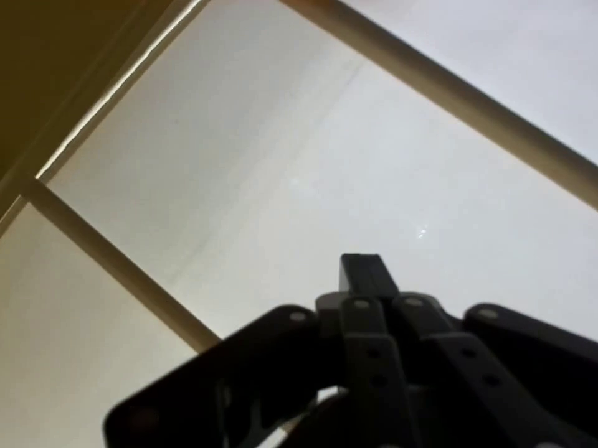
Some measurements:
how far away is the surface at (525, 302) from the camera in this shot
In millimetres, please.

372 millimetres

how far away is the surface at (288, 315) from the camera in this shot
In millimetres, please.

119 millimetres

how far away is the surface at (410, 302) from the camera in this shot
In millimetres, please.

128 millimetres

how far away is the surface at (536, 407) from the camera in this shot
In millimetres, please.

80 millimetres

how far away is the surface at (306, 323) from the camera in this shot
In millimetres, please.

116 millimetres

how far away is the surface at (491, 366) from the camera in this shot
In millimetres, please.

94 millimetres

